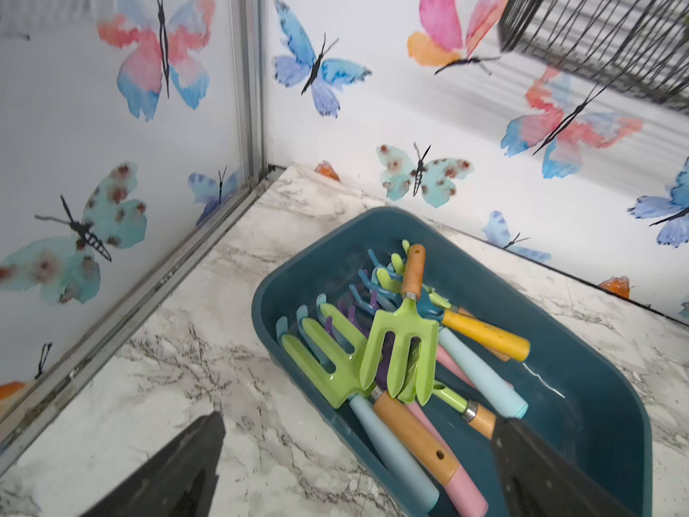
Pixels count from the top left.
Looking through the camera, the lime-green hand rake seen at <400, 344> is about 0.296 metres away.
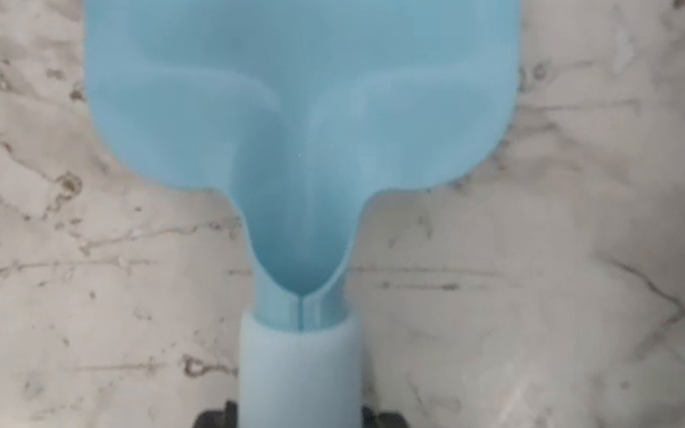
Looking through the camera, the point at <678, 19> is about 0.090 metres away.
